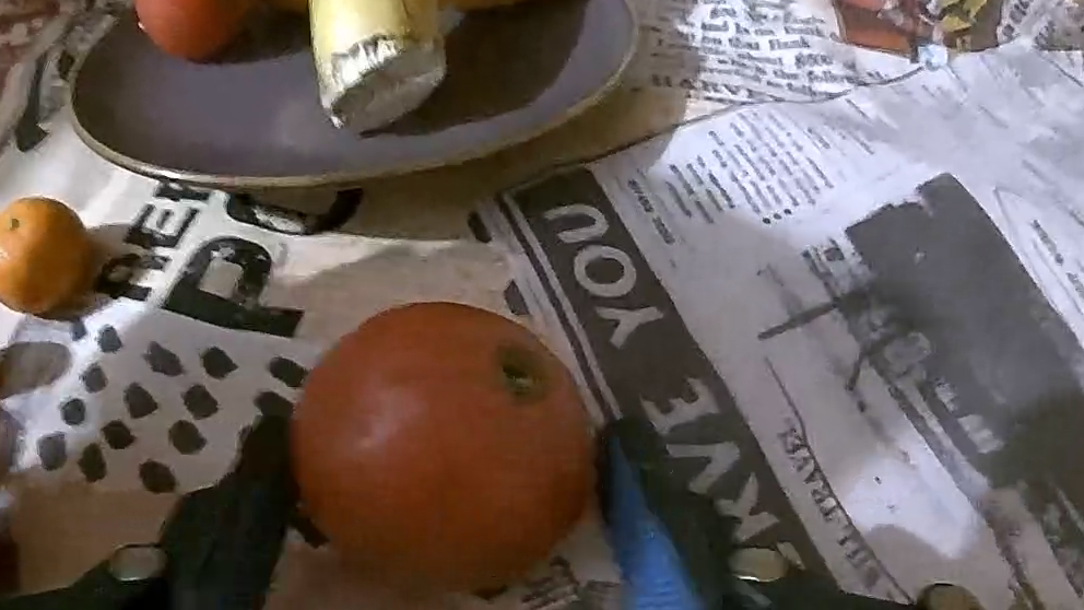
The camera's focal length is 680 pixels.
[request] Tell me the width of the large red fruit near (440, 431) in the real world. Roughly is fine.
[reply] 47 mm
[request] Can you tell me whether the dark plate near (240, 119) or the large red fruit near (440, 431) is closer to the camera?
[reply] the large red fruit
